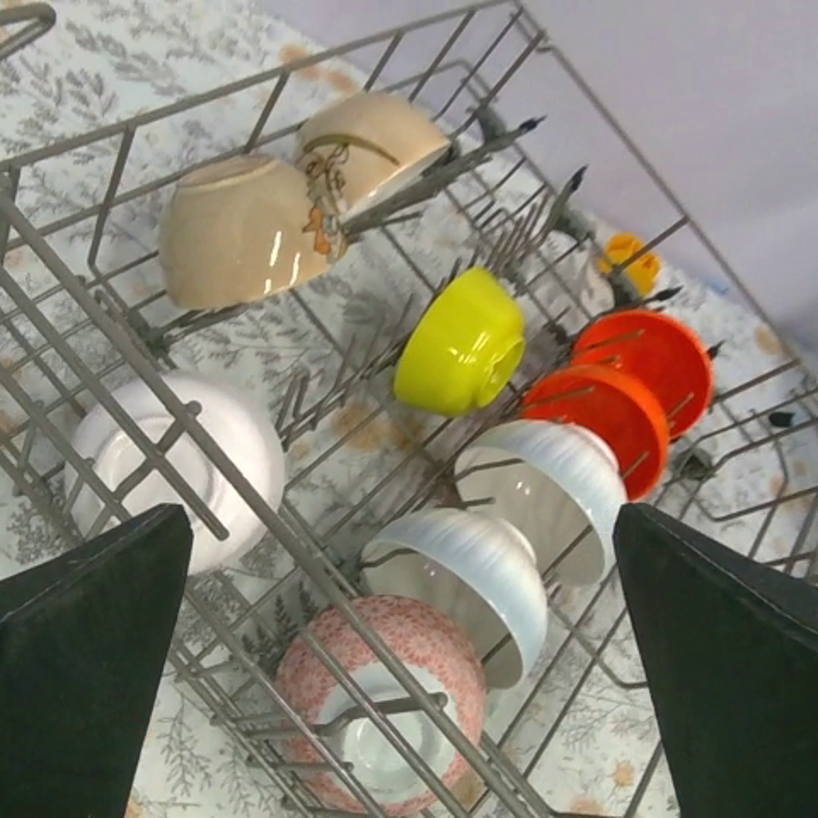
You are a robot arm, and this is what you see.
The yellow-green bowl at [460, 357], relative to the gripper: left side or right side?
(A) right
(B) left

(A)

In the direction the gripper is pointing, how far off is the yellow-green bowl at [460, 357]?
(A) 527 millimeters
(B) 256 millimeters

(B)

